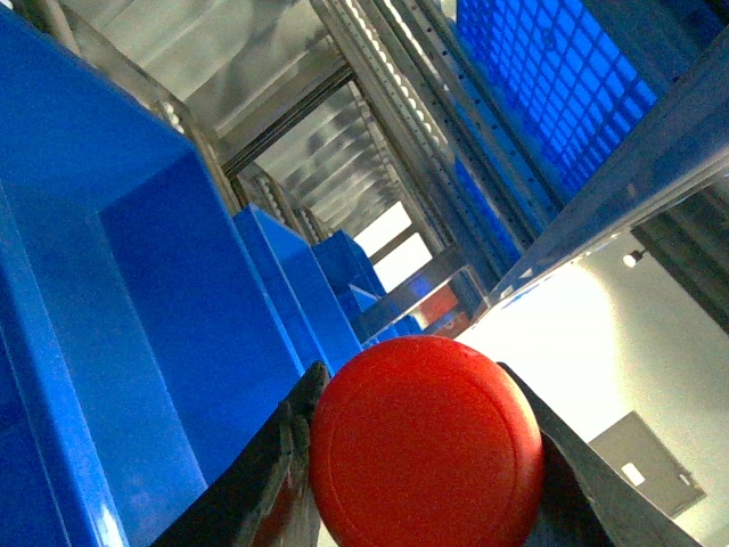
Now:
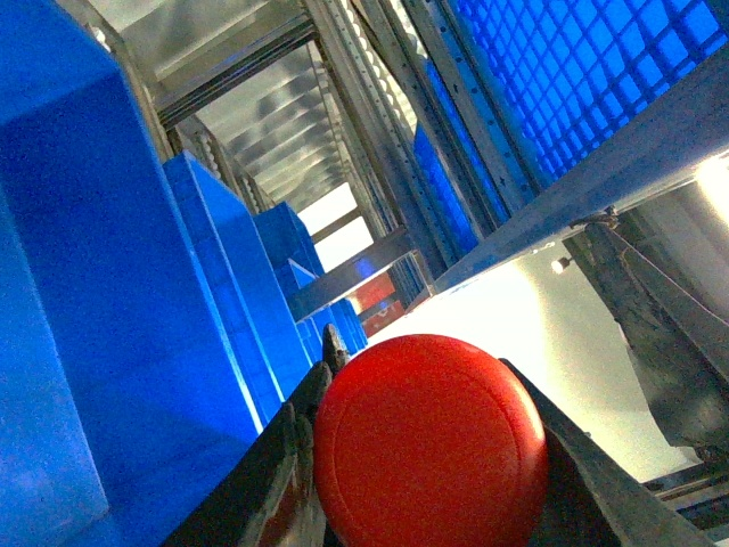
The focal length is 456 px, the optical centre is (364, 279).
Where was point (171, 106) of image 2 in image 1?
[233, 159]
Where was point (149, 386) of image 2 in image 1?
[241, 411]
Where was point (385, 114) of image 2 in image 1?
[425, 142]
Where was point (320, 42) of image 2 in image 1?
[358, 82]
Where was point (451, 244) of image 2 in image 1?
[501, 257]
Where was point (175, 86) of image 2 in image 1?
[235, 140]
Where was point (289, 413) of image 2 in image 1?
on the gripper
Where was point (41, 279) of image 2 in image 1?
[148, 328]
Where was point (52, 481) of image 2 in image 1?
[173, 493]
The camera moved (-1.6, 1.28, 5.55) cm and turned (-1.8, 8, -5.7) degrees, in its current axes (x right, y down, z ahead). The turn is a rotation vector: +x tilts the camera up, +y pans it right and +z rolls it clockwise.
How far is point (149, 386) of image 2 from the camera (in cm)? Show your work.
In image 1: (241, 411)
Lens distortion: small
Without the rotation = (241, 411) rotated by (1.8, -8, 5.7) degrees = (158, 385)
Disparity in x = 158 - 149 = 9 px, too small to triangulate
Estimated depth: about 41.2 cm
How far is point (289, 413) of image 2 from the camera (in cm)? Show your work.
In image 1: it moves with the camera, so can't triangulate
Estimated depth: about 7.5 cm
